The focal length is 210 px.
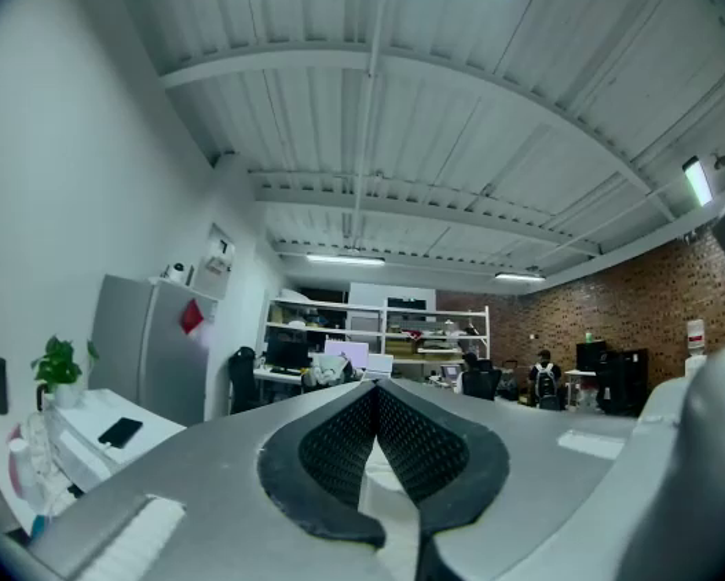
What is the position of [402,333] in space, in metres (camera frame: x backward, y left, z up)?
(-3.292, -0.638, -0.705)

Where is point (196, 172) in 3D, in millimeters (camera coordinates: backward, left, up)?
(-1311, 1414, 954)

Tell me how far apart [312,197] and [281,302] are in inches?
74.49

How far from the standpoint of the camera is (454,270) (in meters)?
3.736

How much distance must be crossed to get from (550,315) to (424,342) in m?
2.947

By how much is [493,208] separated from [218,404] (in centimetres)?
364.8

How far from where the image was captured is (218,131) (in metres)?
1.309

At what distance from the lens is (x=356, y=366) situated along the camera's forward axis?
2.784 metres

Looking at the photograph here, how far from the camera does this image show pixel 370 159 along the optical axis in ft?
5.387

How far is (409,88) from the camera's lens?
973 millimetres

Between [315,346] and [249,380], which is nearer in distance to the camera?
[249,380]

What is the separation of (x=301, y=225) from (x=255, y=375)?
7.250 feet

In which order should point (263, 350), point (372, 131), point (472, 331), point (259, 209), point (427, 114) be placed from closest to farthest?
1. point (427, 114)
2. point (372, 131)
3. point (259, 209)
4. point (263, 350)
5. point (472, 331)

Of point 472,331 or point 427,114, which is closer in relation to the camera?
point 427,114

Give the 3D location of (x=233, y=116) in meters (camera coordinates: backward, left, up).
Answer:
(-1.184, 1.065, 1.376)

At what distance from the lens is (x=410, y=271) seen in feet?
13.258

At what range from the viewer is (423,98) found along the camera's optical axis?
1025 millimetres

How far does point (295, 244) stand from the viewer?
3578 mm

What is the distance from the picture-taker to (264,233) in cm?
300.0

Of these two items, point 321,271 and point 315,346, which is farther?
point 321,271

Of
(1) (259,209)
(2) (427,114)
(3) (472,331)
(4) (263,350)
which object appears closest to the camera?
(2) (427,114)

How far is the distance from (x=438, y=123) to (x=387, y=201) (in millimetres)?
1042

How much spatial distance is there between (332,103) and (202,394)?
6.935 feet
